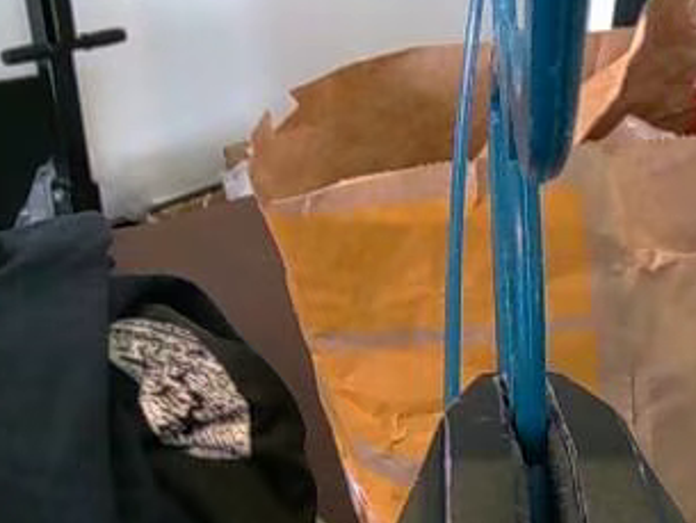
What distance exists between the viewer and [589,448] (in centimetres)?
8.3

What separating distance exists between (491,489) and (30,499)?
24.7 cm

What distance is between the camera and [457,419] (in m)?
0.09

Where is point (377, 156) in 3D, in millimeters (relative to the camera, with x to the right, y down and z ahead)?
(11, -37, 319)

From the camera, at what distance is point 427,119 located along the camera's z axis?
33.1 centimetres

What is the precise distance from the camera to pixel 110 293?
0.42 meters

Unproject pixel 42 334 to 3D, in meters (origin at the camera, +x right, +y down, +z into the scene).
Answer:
(-0.115, 0.028, 0.362)

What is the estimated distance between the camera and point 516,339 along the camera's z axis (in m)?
0.10

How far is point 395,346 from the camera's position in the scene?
0.24 m

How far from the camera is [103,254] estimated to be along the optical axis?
448mm

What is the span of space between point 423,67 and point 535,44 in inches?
10.64

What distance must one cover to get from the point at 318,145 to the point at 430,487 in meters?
0.23

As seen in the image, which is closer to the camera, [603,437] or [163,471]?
[603,437]

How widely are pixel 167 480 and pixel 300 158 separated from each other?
128 mm

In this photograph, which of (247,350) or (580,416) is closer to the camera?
(580,416)

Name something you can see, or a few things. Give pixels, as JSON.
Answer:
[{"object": "hanger", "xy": [523, 81]}]

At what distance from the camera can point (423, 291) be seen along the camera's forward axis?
236 millimetres
